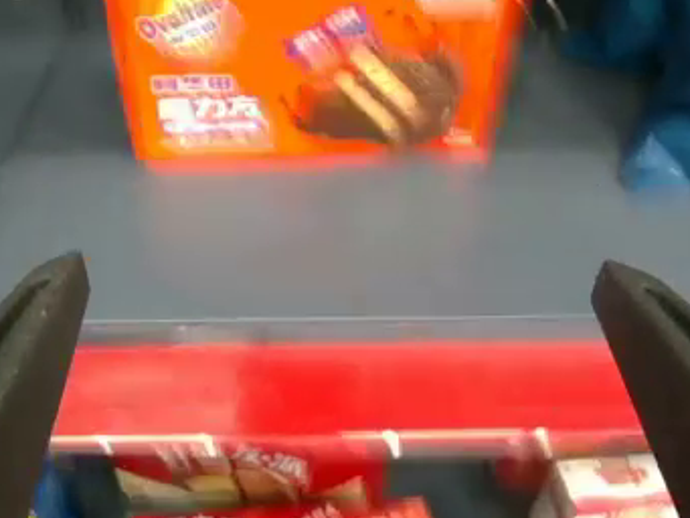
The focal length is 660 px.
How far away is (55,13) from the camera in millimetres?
447

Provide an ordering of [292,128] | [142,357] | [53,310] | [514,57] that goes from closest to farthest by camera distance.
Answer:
[53,310] < [142,357] < [292,128] < [514,57]

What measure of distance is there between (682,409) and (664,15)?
37.5 cm

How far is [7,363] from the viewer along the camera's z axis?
91 millimetres

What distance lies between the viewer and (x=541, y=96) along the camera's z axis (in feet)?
1.326

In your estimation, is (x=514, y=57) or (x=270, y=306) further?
(x=514, y=57)

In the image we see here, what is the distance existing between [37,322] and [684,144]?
1.047ft

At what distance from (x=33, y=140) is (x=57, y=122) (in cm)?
2.0

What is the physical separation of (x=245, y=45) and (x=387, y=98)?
0.073m

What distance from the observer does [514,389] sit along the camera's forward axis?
10.20 inches

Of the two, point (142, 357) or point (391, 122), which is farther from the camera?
point (391, 122)

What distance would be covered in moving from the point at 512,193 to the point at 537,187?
1.4 centimetres

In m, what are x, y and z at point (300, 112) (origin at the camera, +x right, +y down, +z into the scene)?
(-0.021, -0.071, 0.327)

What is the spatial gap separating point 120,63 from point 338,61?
99mm

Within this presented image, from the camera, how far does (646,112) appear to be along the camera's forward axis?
0.361m

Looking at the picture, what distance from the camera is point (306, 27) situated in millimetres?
300

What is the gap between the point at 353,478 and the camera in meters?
0.573

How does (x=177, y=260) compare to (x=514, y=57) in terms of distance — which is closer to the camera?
(x=177, y=260)

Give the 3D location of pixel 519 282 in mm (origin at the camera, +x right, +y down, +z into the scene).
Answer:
(72, 10, 281)

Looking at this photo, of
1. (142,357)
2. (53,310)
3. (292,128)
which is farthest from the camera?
(292,128)

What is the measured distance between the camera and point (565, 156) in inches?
13.99

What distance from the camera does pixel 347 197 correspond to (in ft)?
1.049

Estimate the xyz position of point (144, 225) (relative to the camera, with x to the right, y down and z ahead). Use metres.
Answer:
(-0.089, -0.015, 0.296)
